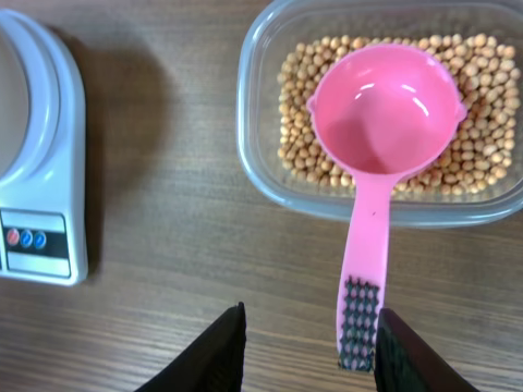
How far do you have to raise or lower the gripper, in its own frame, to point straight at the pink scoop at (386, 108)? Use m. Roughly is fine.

0.03 up

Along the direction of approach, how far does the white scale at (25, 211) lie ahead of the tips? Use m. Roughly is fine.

0.18

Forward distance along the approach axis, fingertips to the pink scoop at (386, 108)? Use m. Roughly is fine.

0.13

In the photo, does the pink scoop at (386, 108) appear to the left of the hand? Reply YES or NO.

NO

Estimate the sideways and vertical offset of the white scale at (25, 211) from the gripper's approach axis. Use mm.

234 to the left and 59 down

